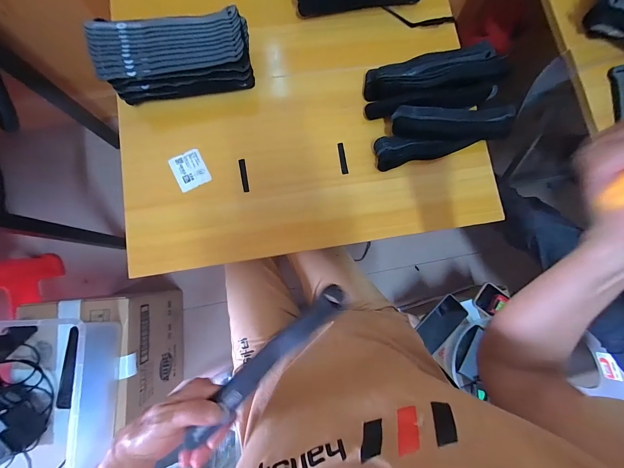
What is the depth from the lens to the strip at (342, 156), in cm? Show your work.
Opposite edges: (339, 142), (345, 174)
Real size parallel to the image plane ~ 5.3 cm
Size in pixels = sqrt((345 - 339)**2 + (174 - 142)**2) = 33 px
Focal length ~ 270 px
Depth = focal length * real size / size in pixels = 270 * 5.3 / 33 = 43.4 cm
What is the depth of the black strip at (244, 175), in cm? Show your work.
Opposite edges: (241, 159), (246, 192)
Real size parallel to the image plane ~ 5.4 cm
Size in pixels = sqrt((246 - 241)**2 + (192 - 159)**2) = 33 px
Depth = focal length * real size / size in pixels = 270 * 5.4 / 33 = 44.2 cm
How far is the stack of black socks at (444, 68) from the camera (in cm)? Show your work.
Opposite edges: (363, 88), (505, 58)
Real size parallel to the image plane ~ 23.9 cm
Size in pixels = sqrt((505 - 363)**2 + (88 - 58)**2) = 145 px
Depth = focal length * real size / size in pixels = 270 * 23.9 / 145 = 44.5 cm
